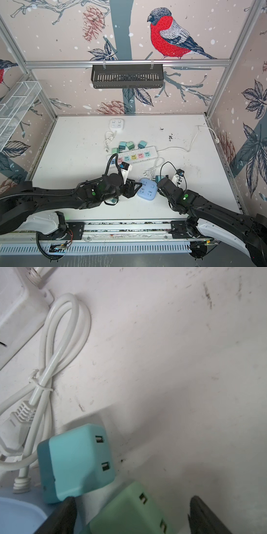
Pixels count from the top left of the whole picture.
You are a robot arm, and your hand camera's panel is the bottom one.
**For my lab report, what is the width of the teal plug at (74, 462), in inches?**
2.0

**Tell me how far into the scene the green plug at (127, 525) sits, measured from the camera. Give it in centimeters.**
9.1

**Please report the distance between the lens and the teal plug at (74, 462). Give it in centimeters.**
10.7

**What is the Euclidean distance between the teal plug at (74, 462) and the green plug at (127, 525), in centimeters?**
4.8

